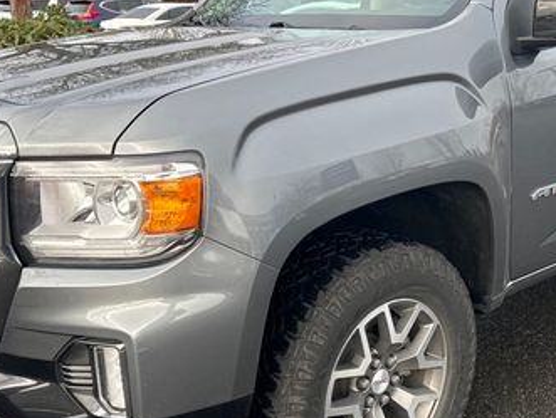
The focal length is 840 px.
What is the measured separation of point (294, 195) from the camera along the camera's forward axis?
2047 mm

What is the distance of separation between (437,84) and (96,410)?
1.30m

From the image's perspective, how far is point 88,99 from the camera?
6.81 feet

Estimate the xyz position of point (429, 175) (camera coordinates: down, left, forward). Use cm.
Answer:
(-9, -43, 237)

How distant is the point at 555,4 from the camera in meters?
2.62

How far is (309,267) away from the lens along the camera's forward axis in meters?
2.27

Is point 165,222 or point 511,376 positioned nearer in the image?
point 165,222

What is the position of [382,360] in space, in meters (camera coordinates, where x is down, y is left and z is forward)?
(0.44, -0.30, 2.44)

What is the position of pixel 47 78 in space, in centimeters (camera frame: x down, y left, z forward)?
(-36, 63, 235)

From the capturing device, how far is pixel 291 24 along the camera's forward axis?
9.99 ft

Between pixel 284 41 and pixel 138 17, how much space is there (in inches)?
634

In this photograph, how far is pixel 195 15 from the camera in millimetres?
3700

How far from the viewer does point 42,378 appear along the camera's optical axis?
2.01 m

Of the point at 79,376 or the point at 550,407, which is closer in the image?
the point at 79,376

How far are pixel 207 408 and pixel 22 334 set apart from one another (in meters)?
0.47

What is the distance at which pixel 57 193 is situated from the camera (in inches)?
77.7

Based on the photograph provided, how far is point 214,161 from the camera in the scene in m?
1.96

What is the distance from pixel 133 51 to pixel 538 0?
1.29m

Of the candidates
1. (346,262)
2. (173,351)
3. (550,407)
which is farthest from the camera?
(550,407)

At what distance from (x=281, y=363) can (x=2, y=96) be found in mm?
990

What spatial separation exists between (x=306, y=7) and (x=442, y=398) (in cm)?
153

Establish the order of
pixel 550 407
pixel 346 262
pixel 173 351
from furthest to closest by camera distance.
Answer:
pixel 550 407 > pixel 346 262 > pixel 173 351

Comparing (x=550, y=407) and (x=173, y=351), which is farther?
(x=550, y=407)
